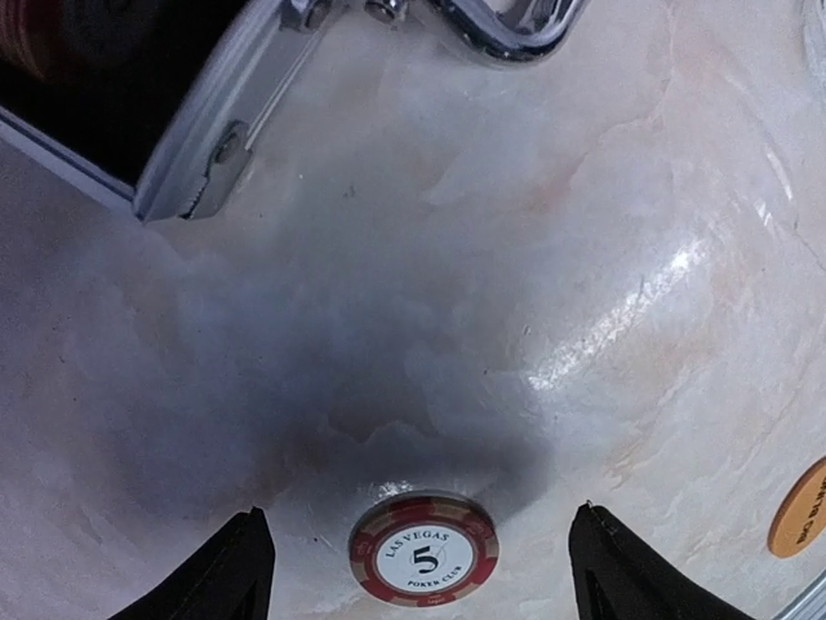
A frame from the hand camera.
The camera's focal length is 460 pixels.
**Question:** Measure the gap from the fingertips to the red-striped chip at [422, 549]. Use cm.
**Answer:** 1.9

